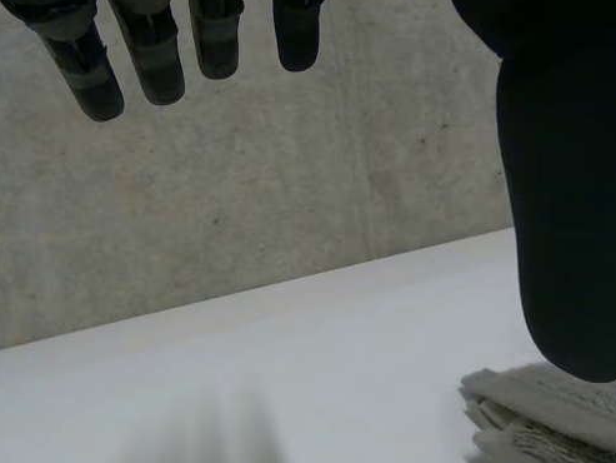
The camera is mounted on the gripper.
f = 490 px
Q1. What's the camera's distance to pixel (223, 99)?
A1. approximately 63.6 cm

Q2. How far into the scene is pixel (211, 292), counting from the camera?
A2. approximately 65.6 cm

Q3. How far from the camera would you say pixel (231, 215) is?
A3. approximately 65.3 cm

